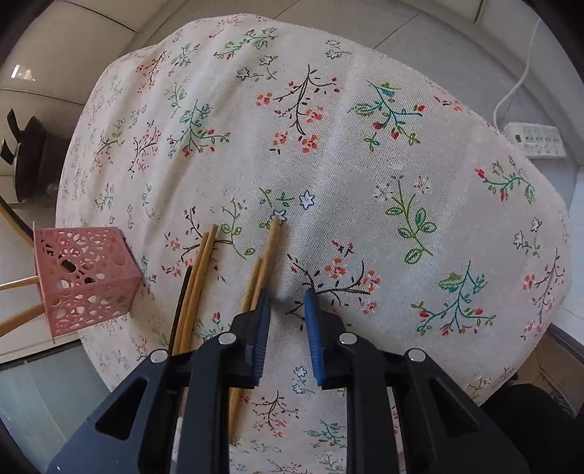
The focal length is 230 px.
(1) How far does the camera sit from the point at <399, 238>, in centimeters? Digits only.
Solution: 10.3
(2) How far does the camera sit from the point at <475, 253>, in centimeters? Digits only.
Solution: 8.7
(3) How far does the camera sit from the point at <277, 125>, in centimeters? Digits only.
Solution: 11.9
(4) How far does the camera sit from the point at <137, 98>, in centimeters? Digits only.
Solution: 16.6
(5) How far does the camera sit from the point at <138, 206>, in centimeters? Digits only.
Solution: 16.6
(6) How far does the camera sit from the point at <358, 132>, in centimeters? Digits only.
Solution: 10.4
